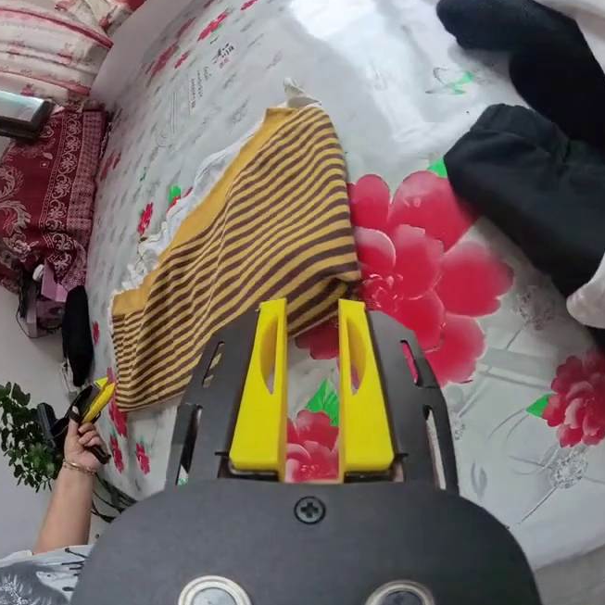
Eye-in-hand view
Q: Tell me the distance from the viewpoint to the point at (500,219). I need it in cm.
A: 13.5 cm
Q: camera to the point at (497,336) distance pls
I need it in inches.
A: 5.8 in
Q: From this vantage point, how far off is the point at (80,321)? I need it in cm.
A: 68.6 cm
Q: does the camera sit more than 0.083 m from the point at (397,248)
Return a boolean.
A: true
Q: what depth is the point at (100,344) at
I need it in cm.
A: 62.7 cm
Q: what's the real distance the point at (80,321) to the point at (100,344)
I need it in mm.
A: 176 mm
